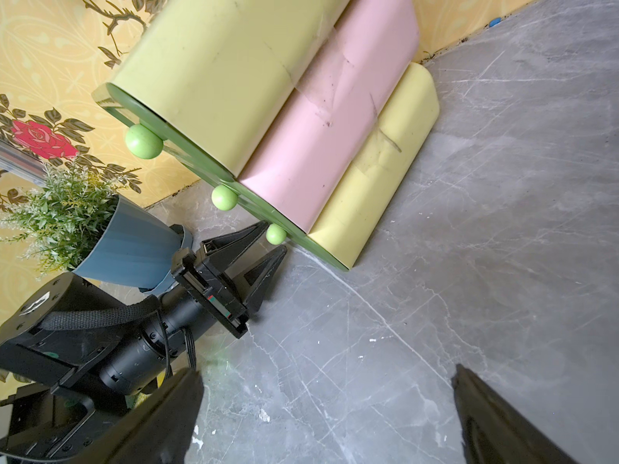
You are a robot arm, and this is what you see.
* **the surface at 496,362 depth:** 18cm
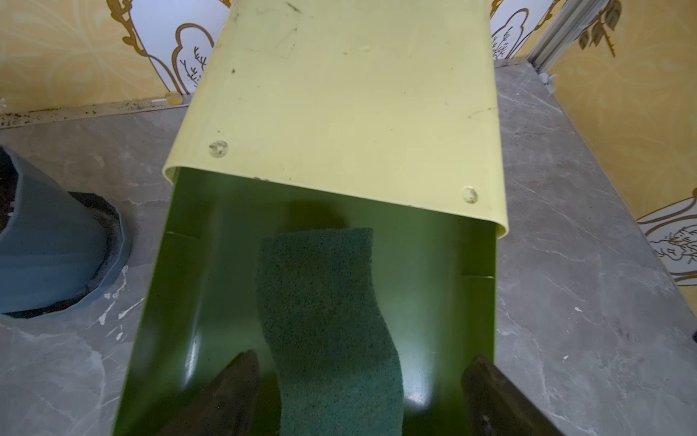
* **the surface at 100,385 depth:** 28cm
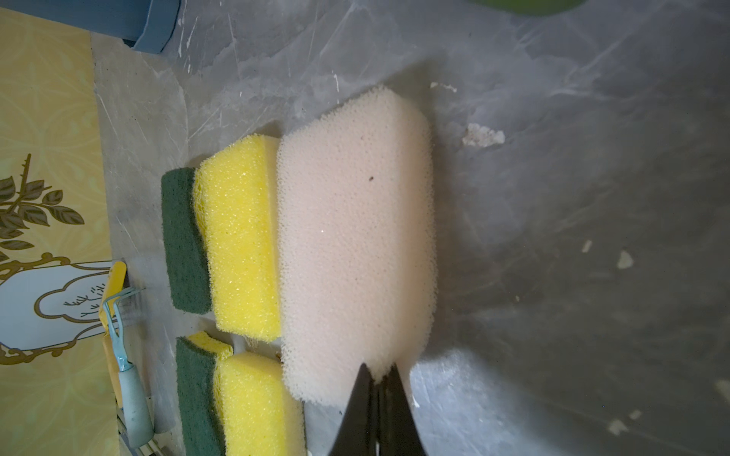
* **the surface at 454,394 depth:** 11cm
